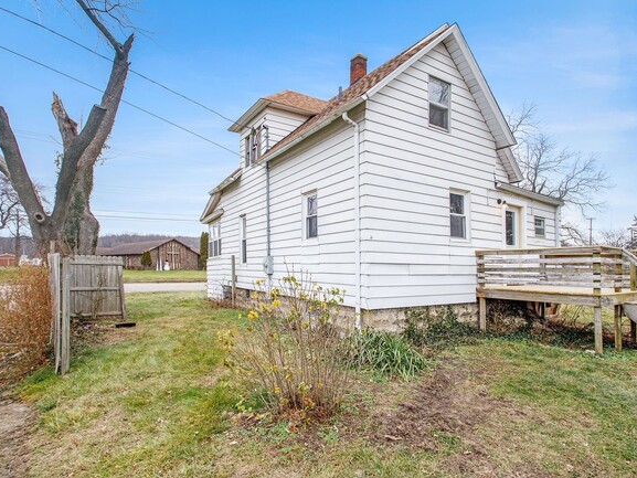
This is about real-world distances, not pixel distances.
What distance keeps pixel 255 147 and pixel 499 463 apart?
10.6 m

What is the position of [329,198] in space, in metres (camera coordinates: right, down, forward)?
(0.26, -0.90, 7.53)

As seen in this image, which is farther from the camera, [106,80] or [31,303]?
[106,80]

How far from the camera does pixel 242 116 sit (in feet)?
38.1

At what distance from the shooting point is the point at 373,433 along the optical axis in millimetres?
3360

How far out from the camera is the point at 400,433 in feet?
11.0

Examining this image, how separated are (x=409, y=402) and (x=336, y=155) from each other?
5041 mm

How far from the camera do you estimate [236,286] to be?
12487 mm

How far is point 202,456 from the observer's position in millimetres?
2993

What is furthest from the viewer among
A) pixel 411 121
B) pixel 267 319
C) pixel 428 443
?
pixel 411 121

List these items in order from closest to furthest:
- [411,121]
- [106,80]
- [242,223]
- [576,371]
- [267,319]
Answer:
[267,319], [576,371], [411,121], [106,80], [242,223]

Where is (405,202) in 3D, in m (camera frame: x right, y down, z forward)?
(1.81, -0.75, 6.98)

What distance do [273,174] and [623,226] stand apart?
63.6m

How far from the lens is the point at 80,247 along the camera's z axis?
1052 centimetres

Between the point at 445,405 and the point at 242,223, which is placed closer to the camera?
the point at 445,405

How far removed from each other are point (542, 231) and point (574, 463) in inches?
380

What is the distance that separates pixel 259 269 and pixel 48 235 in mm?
5089

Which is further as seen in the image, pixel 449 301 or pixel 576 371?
pixel 449 301

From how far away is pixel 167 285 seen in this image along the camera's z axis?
2503cm

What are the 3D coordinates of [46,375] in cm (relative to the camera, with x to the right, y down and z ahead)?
(-402, 203, 526)

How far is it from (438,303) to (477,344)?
1111 mm

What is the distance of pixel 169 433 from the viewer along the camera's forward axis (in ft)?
11.2

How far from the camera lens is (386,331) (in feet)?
21.5
